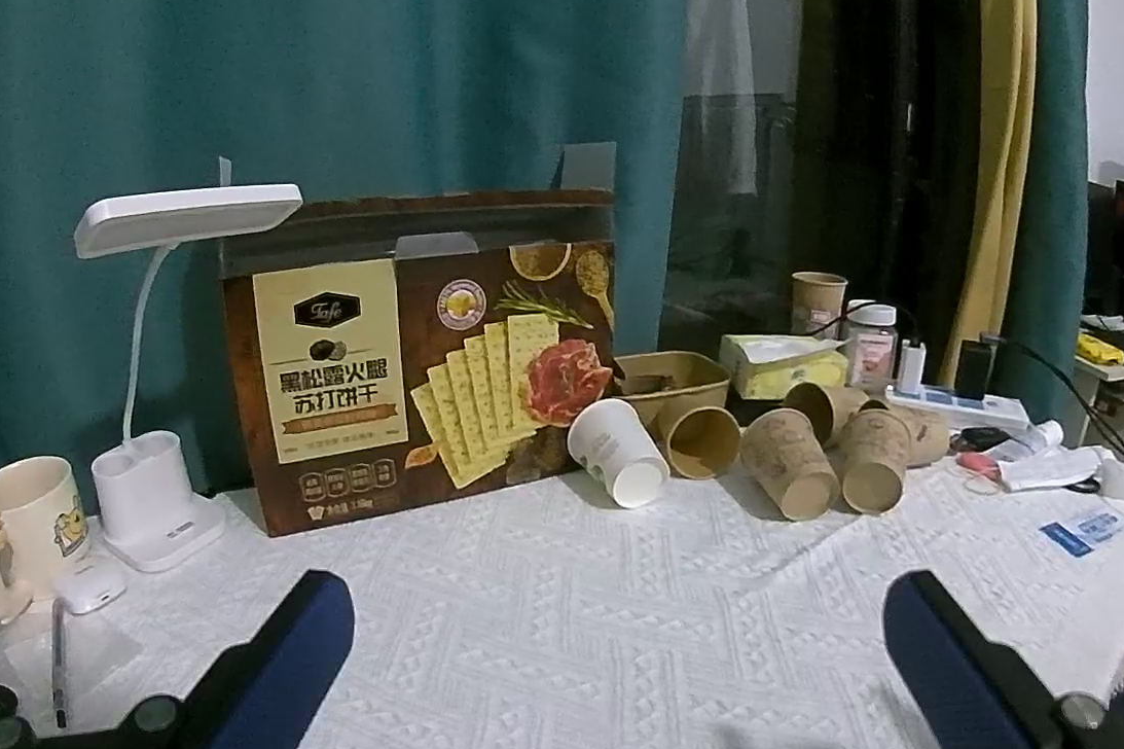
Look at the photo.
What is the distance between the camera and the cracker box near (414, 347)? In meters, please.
0.487 meters from the camera.

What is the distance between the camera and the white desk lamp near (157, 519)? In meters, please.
0.420 meters from the camera.

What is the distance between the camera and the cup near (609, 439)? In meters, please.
0.552 meters from the camera.

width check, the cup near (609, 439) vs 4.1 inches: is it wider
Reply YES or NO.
NO

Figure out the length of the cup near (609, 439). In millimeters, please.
Roughly 101 millimeters at its longest.

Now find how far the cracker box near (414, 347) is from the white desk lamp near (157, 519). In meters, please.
They're about 0.273 meters apart.

